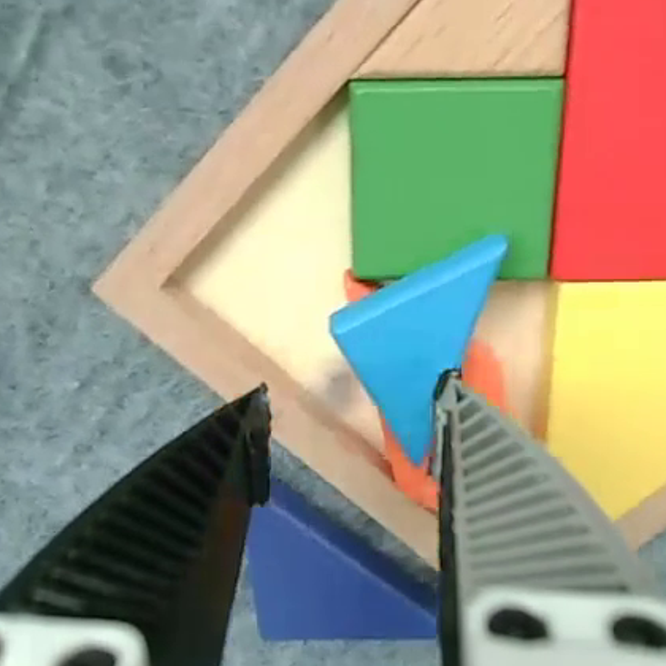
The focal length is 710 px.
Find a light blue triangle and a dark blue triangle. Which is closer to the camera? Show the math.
Light blue triangle: pixel (421, 340), depth ≈ 12.5 cm
Dark blue triangle: pixel (333, 576), depth ≈ 16.0 cm
Depths: 12.5 < 16.0
Closer to the camera: light blue triangle
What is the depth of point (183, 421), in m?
0.157
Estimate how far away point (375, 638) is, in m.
0.166
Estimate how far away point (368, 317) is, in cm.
12.2
